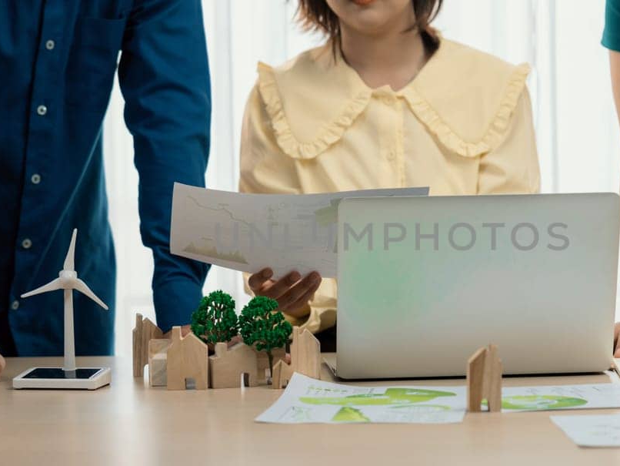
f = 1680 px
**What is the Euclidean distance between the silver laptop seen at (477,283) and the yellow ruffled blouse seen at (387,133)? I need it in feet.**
about 2.4 ft

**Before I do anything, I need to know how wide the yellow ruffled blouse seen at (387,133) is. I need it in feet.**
about 1.4 ft

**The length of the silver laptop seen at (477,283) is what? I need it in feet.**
about 1.0 ft

